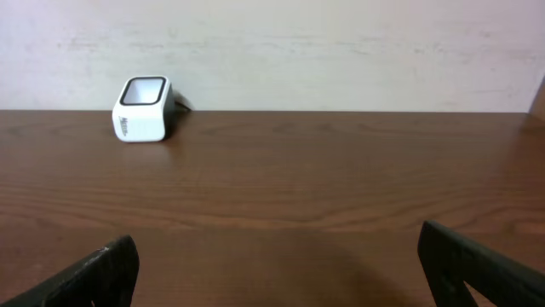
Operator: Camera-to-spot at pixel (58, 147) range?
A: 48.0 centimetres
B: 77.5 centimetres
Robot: A
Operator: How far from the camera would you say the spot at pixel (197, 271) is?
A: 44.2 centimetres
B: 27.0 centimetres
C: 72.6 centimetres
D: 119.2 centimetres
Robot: B
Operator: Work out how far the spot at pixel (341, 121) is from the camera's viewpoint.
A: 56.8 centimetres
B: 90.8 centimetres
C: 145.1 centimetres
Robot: A
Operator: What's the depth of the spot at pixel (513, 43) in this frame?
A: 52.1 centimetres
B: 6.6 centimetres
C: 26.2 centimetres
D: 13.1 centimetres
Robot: A
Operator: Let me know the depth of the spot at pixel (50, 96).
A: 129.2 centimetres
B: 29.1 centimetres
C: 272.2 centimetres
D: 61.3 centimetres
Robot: D
